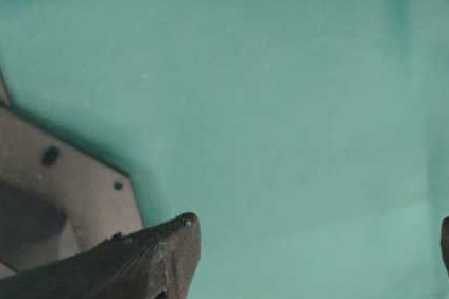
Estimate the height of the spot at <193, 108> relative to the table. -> Its height is 0.0 cm.
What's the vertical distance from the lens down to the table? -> The camera is at 39.7 cm.
